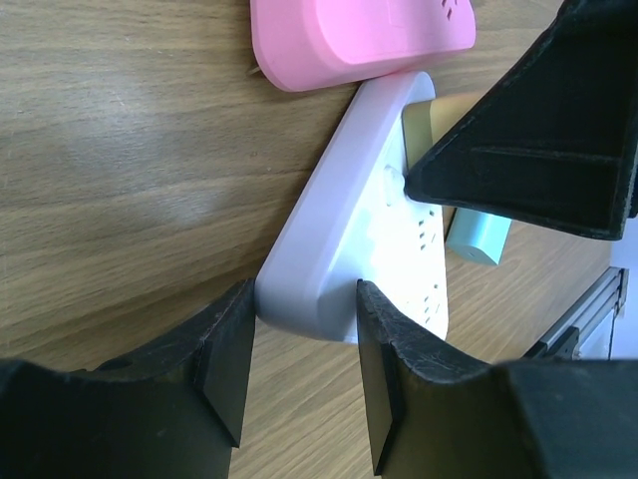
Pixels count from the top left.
<question>What's the length of the vector from the tan plug seen at (438, 105) to point (354, 102)? [cm]</question>
<answer>3.9 cm</answer>
<question>What's the length of the vector from point (186, 247) to point (21, 204)? [cm]</question>
<answer>5.3 cm</answer>
<question>What's the length of the vector from point (331, 313) to point (589, 94)? [cm]</question>
<answer>10.4 cm</answer>
<question>What's the length of the vector from point (305, 82) to point (242, 74)? [cm]</question>
<answer>3.1 cm</answer>
<question>What depth would a depth sensor at the camera report for point (186, 247)? [cm]</question>
<answer>14.9 cm</answer>
<question>How much distance separates the camera from point (242, 74)? [cm]</question>
<answer>15.4 cm</answer>
